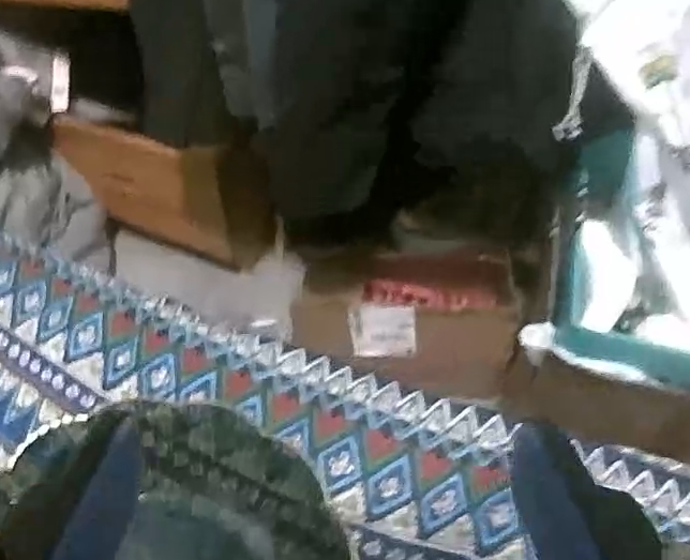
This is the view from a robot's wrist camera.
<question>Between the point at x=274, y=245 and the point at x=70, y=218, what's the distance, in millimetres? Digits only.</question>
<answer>327</answer>
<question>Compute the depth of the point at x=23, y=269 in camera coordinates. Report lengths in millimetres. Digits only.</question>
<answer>503</answer>
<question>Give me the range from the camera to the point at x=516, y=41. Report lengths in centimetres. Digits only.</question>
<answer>53.7</answer>
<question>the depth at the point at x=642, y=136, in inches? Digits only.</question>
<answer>19.0</answer>
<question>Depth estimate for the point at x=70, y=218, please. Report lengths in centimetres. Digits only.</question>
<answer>96.4</answer>
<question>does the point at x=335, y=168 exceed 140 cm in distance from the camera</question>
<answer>no</answer>
